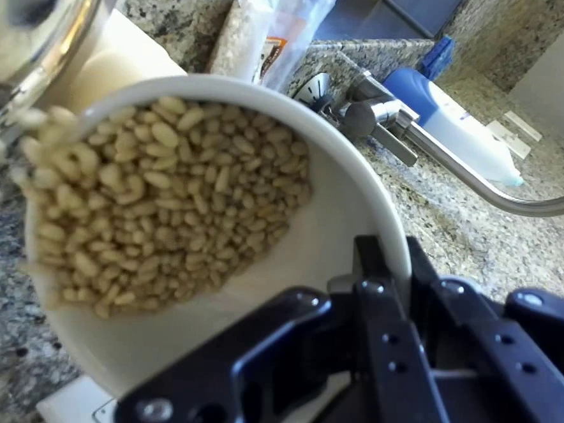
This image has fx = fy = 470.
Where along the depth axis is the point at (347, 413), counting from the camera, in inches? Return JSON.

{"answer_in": 3.4}

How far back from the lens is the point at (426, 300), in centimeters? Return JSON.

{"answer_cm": 12.7}

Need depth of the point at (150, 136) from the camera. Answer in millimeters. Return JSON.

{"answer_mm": 161}

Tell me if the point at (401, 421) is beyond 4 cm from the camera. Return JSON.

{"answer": true}

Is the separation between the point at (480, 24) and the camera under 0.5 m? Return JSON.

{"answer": false}

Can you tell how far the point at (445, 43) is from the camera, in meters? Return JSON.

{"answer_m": 0.894}

